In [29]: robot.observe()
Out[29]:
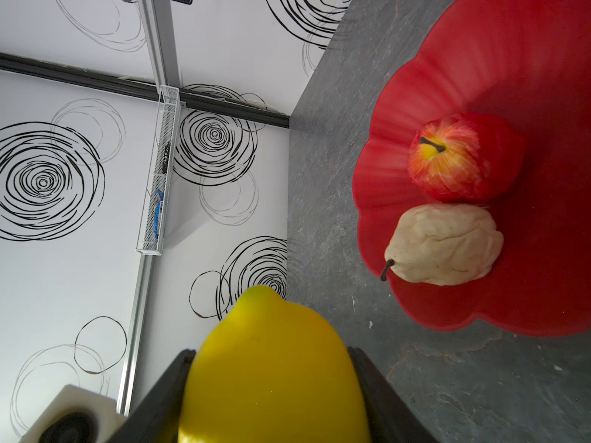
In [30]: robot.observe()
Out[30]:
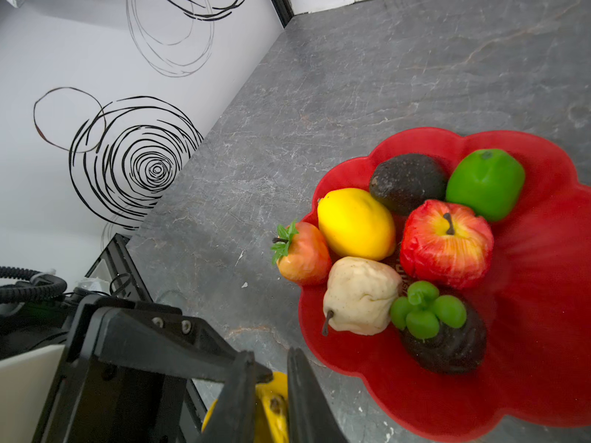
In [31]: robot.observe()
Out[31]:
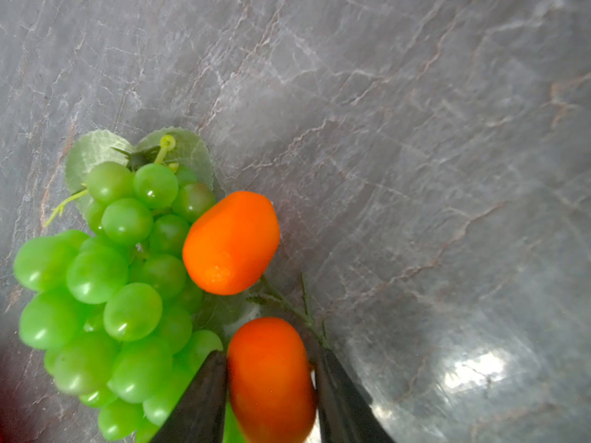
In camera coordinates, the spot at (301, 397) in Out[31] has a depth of 3.2 in.
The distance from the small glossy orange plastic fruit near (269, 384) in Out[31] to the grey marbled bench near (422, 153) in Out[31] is 3.8 in.
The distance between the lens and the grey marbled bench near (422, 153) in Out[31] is 4.0 in.
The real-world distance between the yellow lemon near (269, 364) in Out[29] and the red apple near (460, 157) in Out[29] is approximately 7.5 in.
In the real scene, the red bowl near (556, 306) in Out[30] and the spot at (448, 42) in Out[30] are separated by 14.0 in, point to point.
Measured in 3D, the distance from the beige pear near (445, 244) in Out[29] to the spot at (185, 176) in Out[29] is 28.6 in.
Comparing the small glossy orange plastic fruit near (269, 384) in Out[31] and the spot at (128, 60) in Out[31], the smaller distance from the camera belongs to the small glossy orange plastic fruit near (269, 384) in Out[31].
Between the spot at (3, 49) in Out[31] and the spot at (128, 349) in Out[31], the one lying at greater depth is the spot at (3, 49) in Out[31].
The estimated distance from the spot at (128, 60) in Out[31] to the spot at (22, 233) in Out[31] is 6.6 in.
